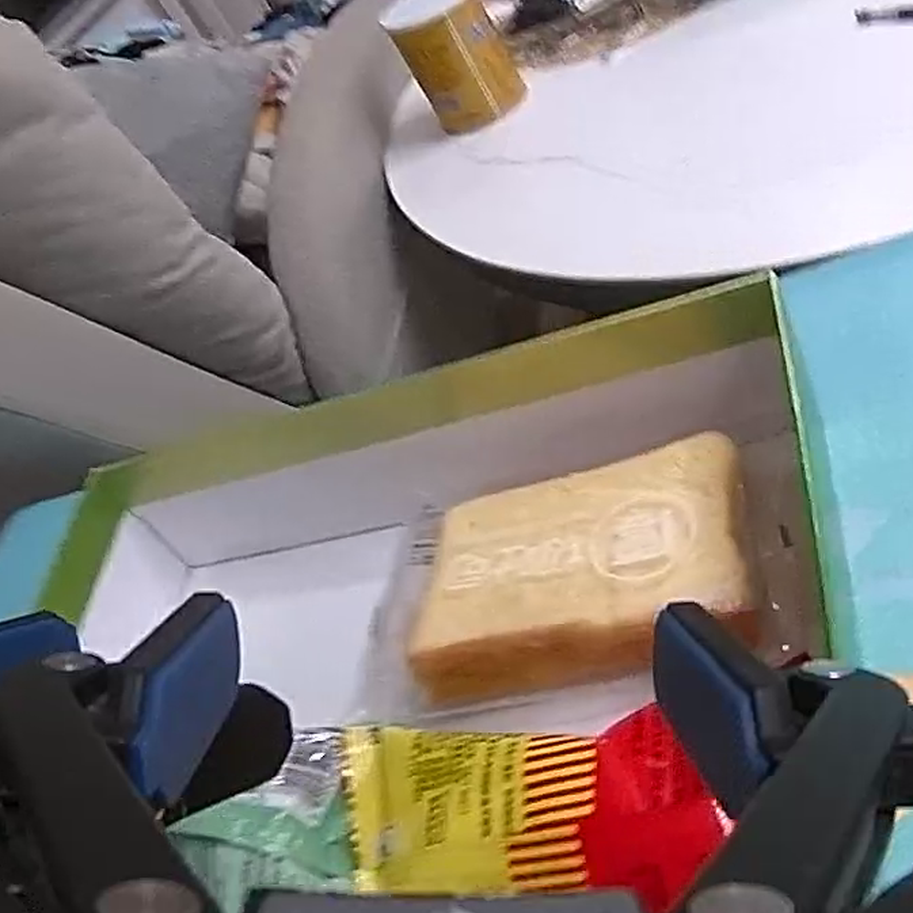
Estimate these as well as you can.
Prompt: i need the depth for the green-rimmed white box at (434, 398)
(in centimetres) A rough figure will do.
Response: 33

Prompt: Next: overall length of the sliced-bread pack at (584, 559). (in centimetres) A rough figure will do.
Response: 11

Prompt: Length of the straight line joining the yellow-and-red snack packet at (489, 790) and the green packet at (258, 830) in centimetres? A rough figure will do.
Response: 7

